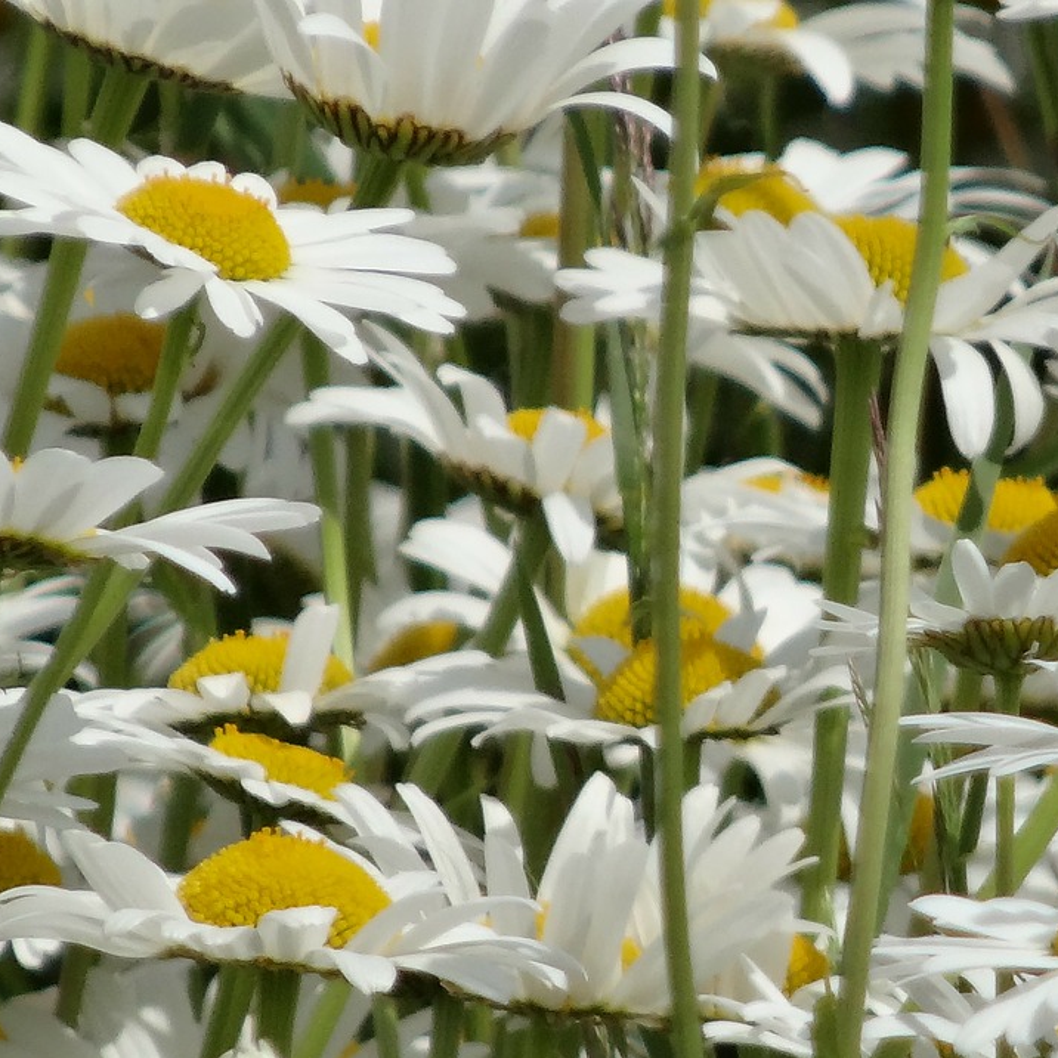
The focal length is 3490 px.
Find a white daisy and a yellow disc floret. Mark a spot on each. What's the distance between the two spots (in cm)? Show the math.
White daisy: at (214, 237), depth ≈ 37.4 cm
Yellow disc floret: at (280, 884), depth ≈ 34.2 cm
Offset across the image ≈ 6.9 cm
Depth offset = 37.4 - 34.2 = 3.2 cm
Distance = √(offset across the image² + depth offset²) = √(6.9² + 3.2²) = 7.6 cm
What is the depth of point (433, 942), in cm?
33.0
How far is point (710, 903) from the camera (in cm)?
34.0
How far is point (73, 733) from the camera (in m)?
0.362
